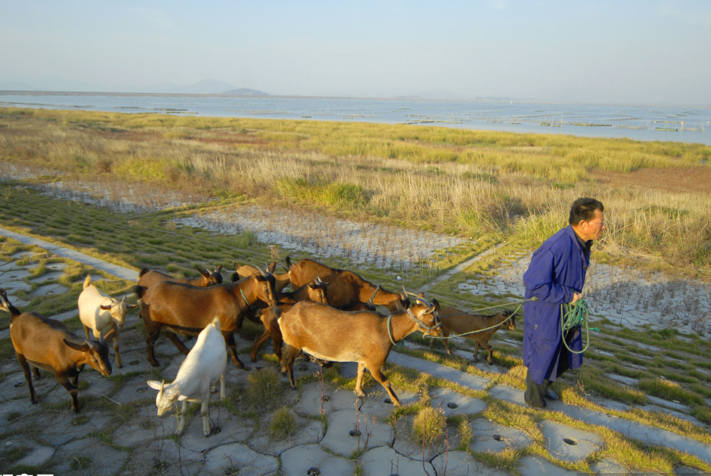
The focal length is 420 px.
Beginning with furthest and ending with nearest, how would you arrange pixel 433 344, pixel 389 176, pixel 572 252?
pixel 389 176
pixel 433 344
pixel 572 252

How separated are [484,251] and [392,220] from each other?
379 centimetres

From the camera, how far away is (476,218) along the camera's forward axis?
47.7 feet

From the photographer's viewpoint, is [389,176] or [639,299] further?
[389,176]

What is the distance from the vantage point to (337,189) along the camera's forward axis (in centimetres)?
1666

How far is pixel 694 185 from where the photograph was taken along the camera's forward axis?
24656 mm

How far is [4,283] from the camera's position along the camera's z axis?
7.64 meters

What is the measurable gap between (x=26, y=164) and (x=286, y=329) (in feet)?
81.2

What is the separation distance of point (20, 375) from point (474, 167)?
954 inches

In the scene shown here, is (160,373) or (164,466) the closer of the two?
(164,466)

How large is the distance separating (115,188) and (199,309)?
623 inches

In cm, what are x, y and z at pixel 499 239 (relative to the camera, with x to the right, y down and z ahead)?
(457, 6, 1329)

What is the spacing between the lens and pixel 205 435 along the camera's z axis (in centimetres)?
417

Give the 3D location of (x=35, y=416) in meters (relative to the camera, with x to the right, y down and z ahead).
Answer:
(-3.24, 1.81, 4.38)

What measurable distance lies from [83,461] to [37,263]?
648 cm

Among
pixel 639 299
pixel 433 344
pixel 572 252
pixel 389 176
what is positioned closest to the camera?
pixel 572 252

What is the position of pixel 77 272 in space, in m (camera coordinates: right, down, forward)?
(-5.26, 0.66, 8.18)

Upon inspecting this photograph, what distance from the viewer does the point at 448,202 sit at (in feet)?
51.2

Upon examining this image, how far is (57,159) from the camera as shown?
75.5 ft

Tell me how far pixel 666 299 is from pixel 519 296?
3470 millimetres

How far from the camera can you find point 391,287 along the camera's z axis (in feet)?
29.2

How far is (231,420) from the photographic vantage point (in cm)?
444
